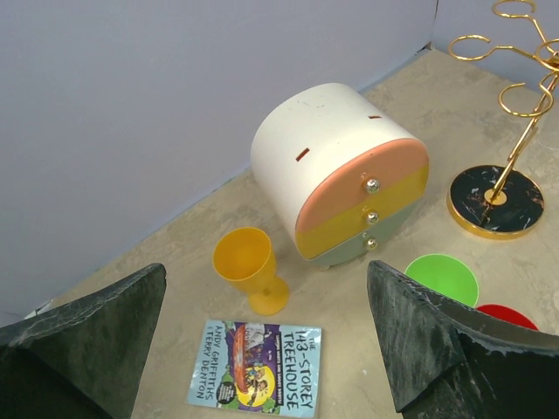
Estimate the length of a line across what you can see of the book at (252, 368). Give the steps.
Physical span ~ 19.7 cm
Edge pixels: (195, 364), (318, 373)
Span in pixels = sqrt((318 - 195)**2 + (373 - 364)**2) = 123 px
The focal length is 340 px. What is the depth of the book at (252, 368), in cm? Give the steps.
Depth = focal length * physical span / span in pixels = 340 * 19.7 / 123 = 54.5 cm
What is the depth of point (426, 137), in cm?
74.3
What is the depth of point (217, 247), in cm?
48.8
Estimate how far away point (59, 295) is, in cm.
70.0
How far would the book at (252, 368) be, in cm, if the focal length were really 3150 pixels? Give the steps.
Depth = focal length * physical span / span in pixels = 3150 * 19.7 / 123 = 504.5 cm
